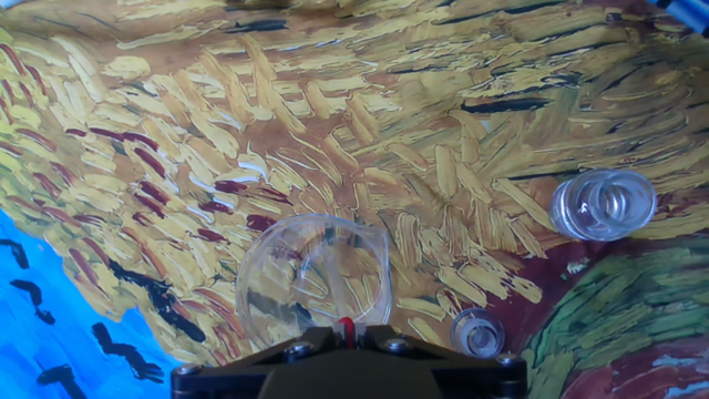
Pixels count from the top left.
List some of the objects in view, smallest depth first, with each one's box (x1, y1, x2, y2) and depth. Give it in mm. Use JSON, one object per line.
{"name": "small clear glass vial", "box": [549, 170, 657, 242], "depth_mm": 298}
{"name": "small clear glass vial", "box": [451, 308, 505, 359], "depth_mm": 362}

